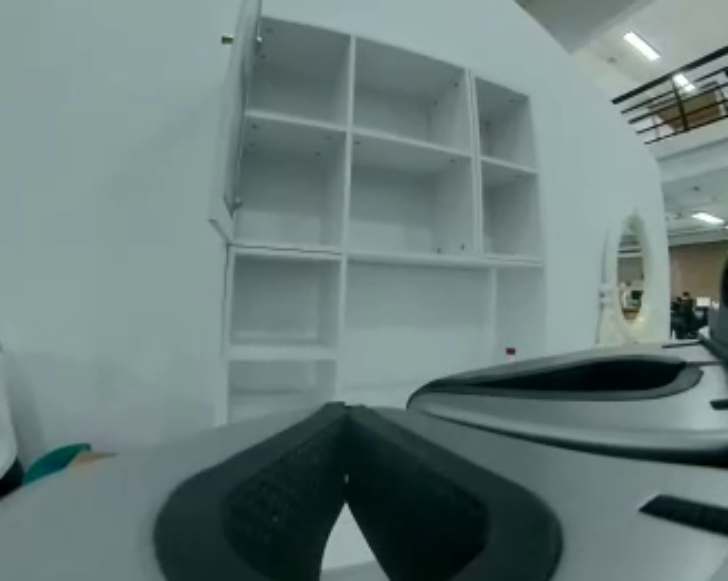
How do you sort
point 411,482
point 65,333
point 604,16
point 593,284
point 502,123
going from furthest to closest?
point 604,16 → point 593,284 → point 502,123 → point 65,333 → point 411,482

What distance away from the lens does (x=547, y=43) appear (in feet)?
4.730

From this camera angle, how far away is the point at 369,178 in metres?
1.067

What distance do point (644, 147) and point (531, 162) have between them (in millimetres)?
1613

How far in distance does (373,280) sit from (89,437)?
3.278 feet

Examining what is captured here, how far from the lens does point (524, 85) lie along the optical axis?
1.347 m

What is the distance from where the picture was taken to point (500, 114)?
1136mm

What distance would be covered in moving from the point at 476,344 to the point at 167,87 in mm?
1385

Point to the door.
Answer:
[243, 89]

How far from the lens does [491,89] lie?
99.7cm

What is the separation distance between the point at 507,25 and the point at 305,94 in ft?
4.039

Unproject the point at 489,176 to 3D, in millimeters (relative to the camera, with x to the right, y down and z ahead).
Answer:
(438, -385, 1078)

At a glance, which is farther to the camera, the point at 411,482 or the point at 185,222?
the point at 185,222

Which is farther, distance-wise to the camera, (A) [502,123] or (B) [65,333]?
(A) [502,123]

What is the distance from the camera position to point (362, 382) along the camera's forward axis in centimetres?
106.8

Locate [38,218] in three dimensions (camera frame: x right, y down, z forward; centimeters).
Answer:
(-94.1, -17.7, 71.0)

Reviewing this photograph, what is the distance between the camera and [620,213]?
1.614 meters

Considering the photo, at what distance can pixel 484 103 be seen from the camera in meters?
1.073
